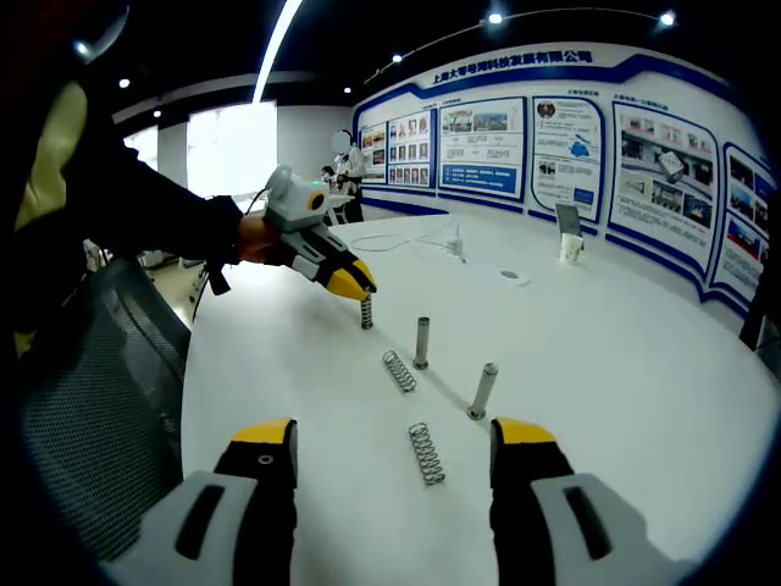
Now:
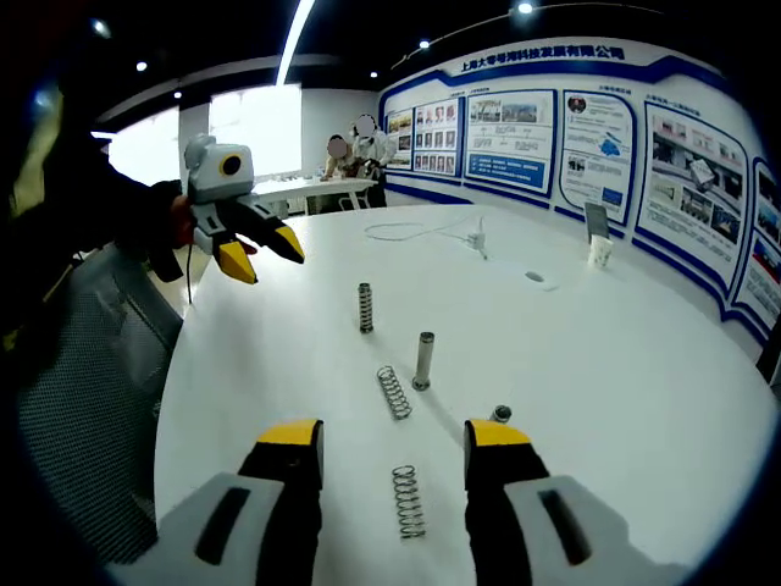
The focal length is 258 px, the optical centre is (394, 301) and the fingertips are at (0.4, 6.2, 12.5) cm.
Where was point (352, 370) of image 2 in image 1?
[359, 359]
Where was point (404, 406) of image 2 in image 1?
[410, 381]
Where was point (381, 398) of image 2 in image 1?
[388, 377]
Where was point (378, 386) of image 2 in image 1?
[385, 368]
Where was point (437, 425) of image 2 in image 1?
[441, 396]
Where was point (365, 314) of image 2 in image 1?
[365, 312]
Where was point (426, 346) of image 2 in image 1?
[423, 329]
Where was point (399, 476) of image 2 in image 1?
[415, 434]
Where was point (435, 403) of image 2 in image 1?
[436, 379]
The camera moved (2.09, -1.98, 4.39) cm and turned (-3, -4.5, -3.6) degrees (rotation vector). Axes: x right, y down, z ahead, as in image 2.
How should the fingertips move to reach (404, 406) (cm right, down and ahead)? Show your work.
Match in image 1: (410, 381)
Lens distortion: too large to triangulate
Depth ≈ 20.0 cm
Right of the camera ≈ 0.8 cm
Down from the camera ≈ 8.7 cm
Offset = (right, down, depth) - fingertips = (0.8, 8.7, 20.0) - (0.4, 6.2, 12.5) = (0.4, 2.5, 7.5) cm
Would the fingertips close on that exact spot? no
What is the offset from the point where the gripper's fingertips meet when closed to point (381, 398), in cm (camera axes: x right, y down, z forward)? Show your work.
Match in image 1: (388, 377)
Lens distortion: too large to triangulate
Depth ≈ 20.9 cm
Right of the camera ≈ -1.2 cm
Down from the camera ≈ 8.3 cm
Offset = (right, down, depth) - fingertips = (-1.2, 8.3, 20.9) - (0.4, 6.2, 12.5) = (-1.6, 2.1, 8.4) cm
Would the fingertips close on that exact spot? no
